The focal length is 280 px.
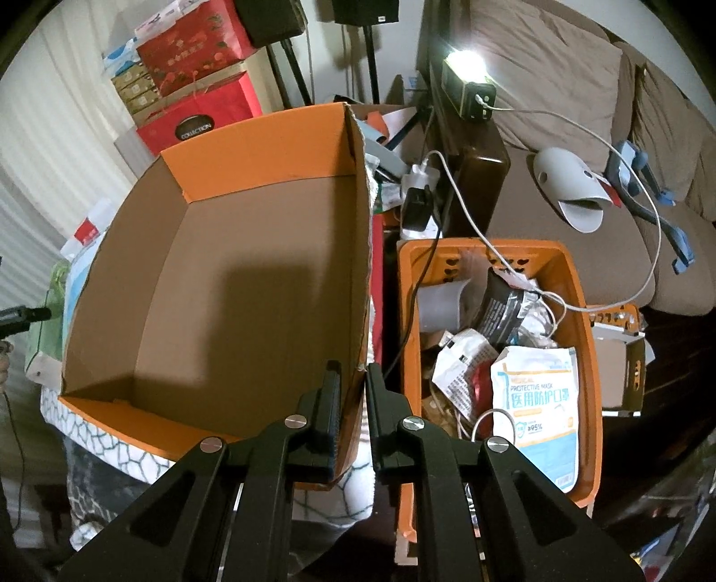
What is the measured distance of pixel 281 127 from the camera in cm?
24.1

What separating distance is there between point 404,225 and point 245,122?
1.010ft

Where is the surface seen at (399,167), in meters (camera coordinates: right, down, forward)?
(0.106, -0.284, 0.546)

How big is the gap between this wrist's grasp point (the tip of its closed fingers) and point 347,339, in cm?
8.1

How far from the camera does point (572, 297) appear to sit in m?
0.267

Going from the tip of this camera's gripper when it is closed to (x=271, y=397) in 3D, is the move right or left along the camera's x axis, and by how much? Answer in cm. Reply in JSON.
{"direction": "left", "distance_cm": 6.2}

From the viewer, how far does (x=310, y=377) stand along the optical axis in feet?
0.658

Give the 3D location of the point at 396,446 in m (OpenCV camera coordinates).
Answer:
(0.014, 0.045, 0.075)

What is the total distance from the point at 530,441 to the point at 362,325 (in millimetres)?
224

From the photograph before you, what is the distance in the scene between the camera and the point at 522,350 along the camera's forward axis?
0.243 metres

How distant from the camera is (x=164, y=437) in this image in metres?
0.131

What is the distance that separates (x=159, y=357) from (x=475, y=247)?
37.4cm

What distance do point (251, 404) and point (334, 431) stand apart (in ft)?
0.475

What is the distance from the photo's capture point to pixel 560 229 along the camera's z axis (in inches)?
17.50

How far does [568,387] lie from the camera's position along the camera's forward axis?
23.0 centimetres

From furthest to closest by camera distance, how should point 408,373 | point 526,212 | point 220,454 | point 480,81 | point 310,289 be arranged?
1. point 526,212
2. point 480,81
3. point 408,373
4. point 310,289
5. point 220,454

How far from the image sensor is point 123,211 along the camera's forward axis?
0.209m

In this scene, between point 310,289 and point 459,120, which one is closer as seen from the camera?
point 310,289

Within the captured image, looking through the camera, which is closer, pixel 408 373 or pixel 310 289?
pixel 310 289

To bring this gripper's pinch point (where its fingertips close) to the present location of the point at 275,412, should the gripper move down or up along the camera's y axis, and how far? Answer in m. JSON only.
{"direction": "down", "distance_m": 0.051}

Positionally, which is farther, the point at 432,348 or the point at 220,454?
the point at 432,348

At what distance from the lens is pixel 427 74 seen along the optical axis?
648 mm

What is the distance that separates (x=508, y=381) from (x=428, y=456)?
20.9 centimetres

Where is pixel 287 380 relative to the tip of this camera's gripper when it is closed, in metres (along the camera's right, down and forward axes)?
(-0.050, 0.027, 0.073)

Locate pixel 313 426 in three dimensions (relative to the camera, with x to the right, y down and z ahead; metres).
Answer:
(-0.012, 0.040, 0.079)

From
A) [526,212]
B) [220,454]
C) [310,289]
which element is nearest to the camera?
[220,454]

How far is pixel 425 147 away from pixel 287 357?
0.567 m
